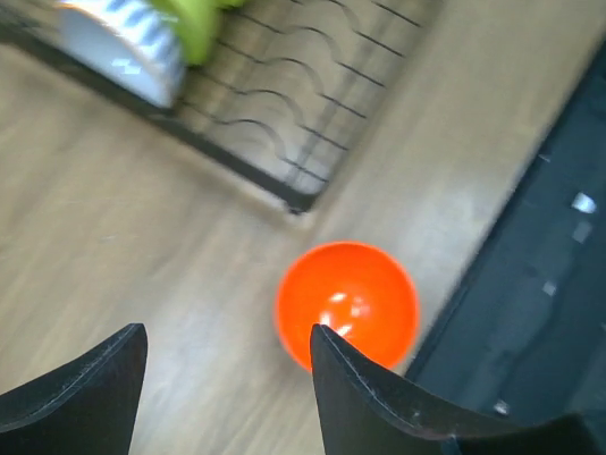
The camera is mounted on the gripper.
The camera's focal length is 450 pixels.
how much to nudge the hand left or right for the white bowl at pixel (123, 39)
left: 84 mm

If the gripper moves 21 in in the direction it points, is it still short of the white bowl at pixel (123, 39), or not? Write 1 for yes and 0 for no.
0

